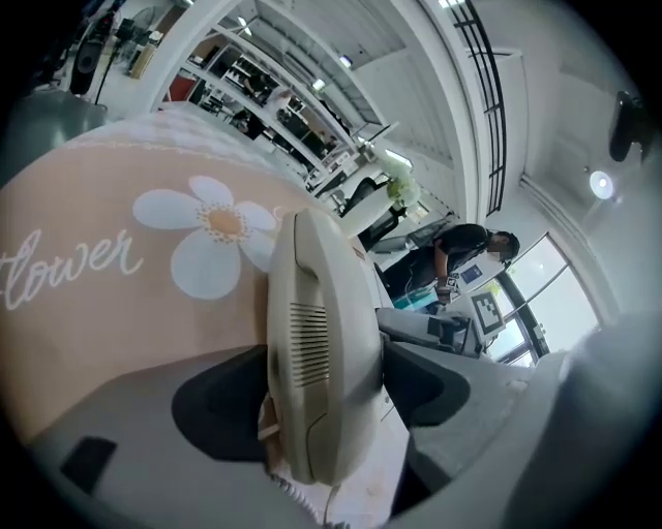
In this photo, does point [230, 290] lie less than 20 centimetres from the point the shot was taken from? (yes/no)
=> yes
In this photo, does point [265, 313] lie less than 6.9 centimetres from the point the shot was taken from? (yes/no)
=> no
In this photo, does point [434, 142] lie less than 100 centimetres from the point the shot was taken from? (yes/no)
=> no
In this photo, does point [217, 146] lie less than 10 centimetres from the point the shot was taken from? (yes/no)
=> no
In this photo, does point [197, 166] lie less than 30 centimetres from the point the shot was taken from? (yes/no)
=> yes
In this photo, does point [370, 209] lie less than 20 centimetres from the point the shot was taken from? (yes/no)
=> no
